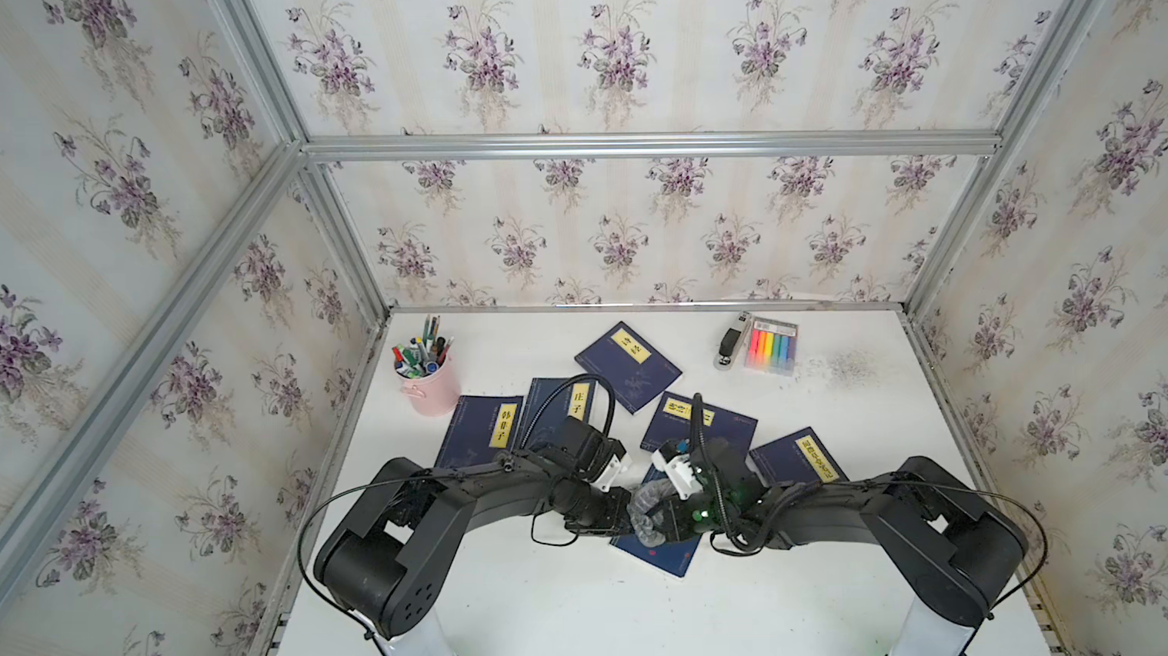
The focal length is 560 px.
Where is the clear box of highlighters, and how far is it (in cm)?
(772, 345), 115.9 cm
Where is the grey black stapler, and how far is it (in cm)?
(731, 347), 110.1 cm
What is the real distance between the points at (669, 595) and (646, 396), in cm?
36.8
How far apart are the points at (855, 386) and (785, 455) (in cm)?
23.2
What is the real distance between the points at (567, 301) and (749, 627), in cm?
75.4
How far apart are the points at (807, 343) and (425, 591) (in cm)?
91.7
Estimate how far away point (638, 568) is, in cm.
87.3
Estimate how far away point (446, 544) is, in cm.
48.0
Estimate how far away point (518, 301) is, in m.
1.261
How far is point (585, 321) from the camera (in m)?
1.282
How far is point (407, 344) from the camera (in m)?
1.007
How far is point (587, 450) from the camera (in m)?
0.788
